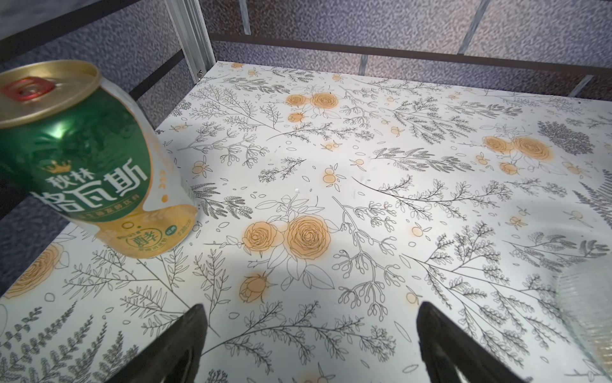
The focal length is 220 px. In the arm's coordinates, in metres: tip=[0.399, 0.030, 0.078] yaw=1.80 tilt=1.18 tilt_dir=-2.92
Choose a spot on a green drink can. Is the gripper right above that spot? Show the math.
Green drink can: pixel (89, 165)
Spot straight below the gripper: (307, 337)
Error right in the picture ≈ -0.103 m
Error up in the picture ≈ 0.051 m
Picture right, in the arm's axes = (cos(yaw), sin(yaw)) = (cos(1.80), sin(1.80)) = (-0.227, 0.974)
Picture up, in the arm's axes = (-sin(yaw), cos(yaw)) = (-0.974, -0.227)
Move = error right · picture right + error up · picture up = -0.103 · (-0.227, 0.974) + 0.051 · (-0.974, -0.227) = (-0.026, -0.112) m
Goal = tip + move = (0.399, 0.030) + (-0.026, -0.112) = (0.373, -0.082) m
Length of the move = √((-0.026)² + (-0.112)²) = 0.115 m
Lined up (within 0.02 m)? 0.115 ≥ 0.02, so no
